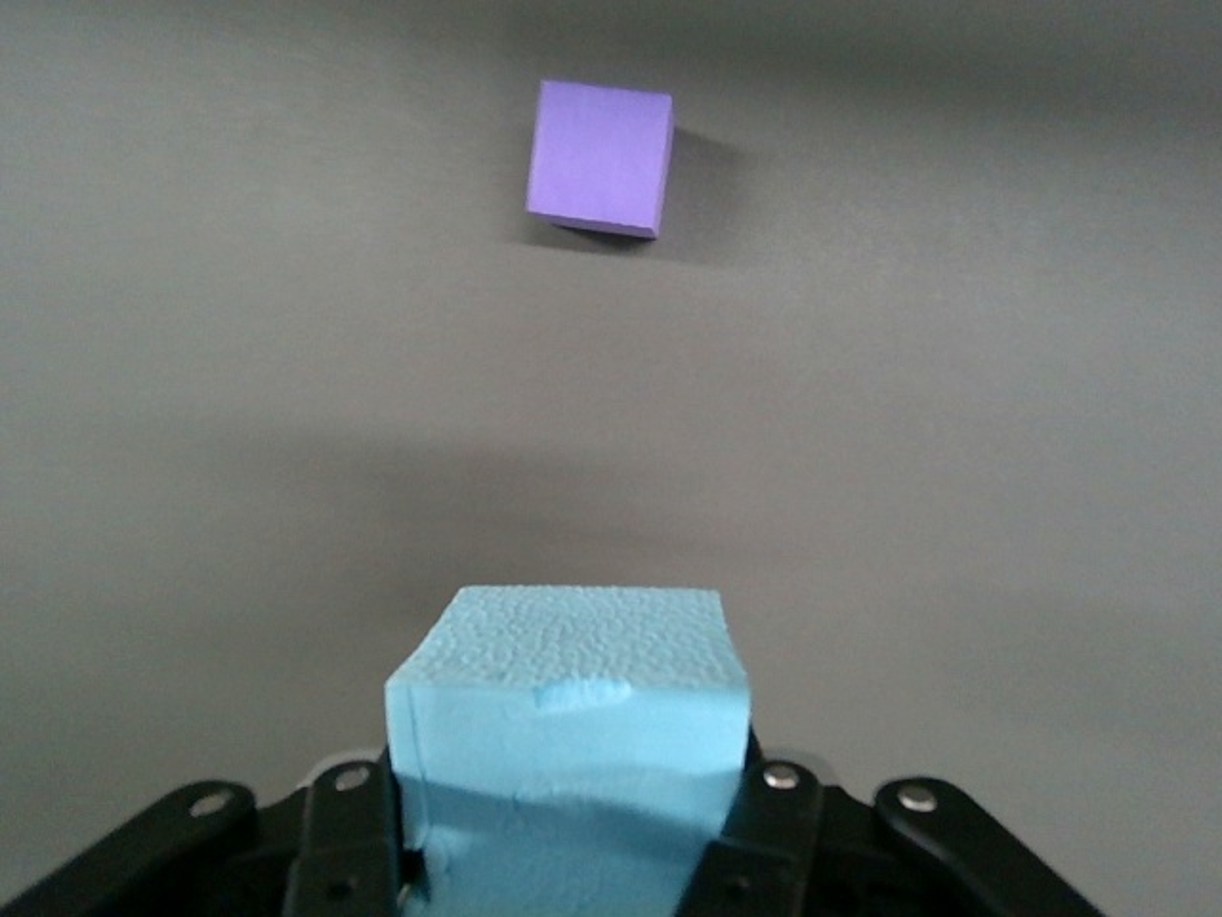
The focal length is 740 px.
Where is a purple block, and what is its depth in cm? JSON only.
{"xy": [600, 157], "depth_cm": 34.5}
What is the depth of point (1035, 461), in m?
0.411
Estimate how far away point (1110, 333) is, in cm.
39.3
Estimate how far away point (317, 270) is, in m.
0.426
